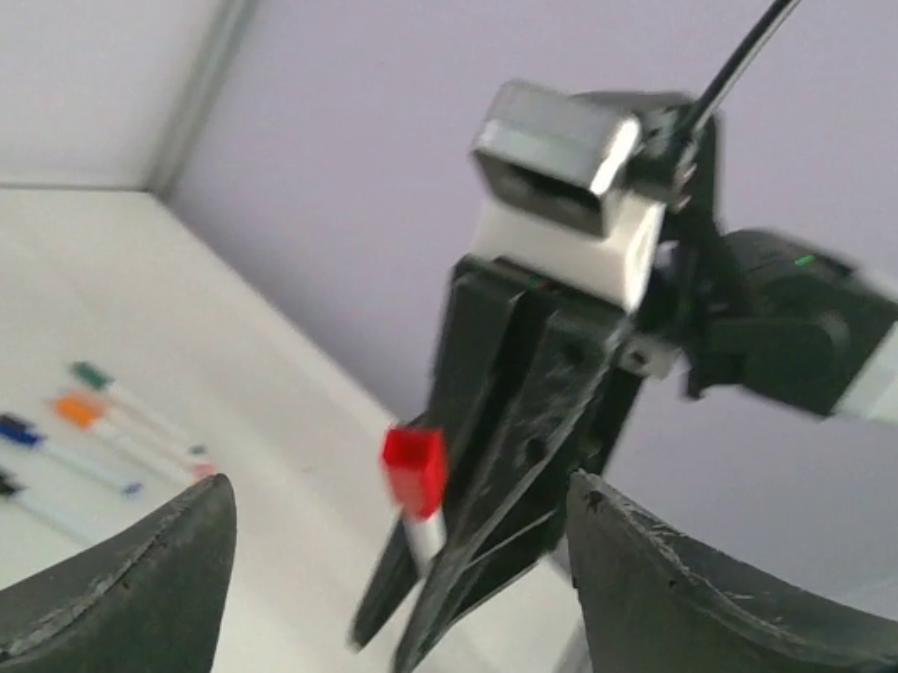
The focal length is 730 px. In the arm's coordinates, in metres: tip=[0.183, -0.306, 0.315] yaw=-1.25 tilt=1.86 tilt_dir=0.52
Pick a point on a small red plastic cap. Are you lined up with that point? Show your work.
Small red plastic cap: pixel (411, 455)
Spot straight below the gripper: below the picture
Offset right in the picture: about 0.009 m
Offset up in the picture: about 0.033 m
Picture right, in the arm's axes = (cos(yaw), sin(yaw)) = (cos(-1.25), sin(-1.25)) = (0.315, -0.949)
Picture up, in the arm's axes = (-sin(yaw), cos(yaw)) = (0.949, 0.315)
Move = offset right * picture right + offset up * picture up = 0.009 * (0.315, -0.949) + 0.033 * (0.949, 0.315) = (0.034, 0.002) m
Target = tip + move = (0.183, -0.306) + (0.034, 0.002) = (0.217, -0.304) m
Distance to move = sqrt(0.034^2 + 0.002^2) = 0.034 m
Lined up (within 0.02 m)? 0.034 >= 0.02, so no
